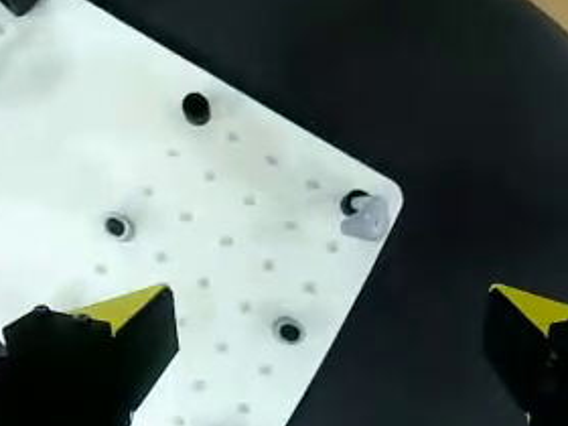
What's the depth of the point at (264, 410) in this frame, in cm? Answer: About 17.1 cm.
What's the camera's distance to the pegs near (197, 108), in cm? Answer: About 17.5 cm.
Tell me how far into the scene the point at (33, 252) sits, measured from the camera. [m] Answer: About 0.168 m.
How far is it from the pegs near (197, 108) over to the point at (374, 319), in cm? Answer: About 12.0 cm.
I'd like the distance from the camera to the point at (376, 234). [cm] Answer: About 15.5 cm.
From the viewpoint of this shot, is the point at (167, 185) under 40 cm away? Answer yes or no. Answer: Yes.
